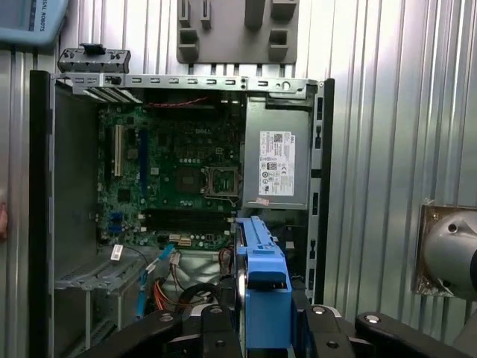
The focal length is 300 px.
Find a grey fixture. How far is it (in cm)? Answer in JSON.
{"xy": [238, 33], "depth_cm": 49.9}
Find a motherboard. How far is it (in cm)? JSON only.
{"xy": [179, 171], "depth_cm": 50.4}
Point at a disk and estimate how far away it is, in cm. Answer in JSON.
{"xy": [264, 291], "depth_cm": 13.4}
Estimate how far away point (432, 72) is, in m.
0.501
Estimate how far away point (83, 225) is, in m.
0.468
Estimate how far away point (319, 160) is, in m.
0.347
